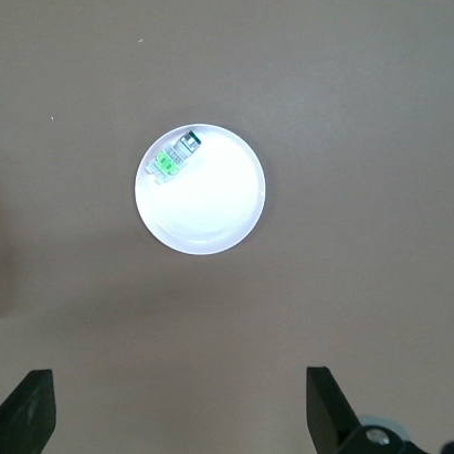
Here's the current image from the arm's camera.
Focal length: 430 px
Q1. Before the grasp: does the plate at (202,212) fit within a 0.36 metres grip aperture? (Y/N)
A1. Y

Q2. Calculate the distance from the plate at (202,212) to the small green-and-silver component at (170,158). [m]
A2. 0.092

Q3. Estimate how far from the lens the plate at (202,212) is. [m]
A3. 0.622

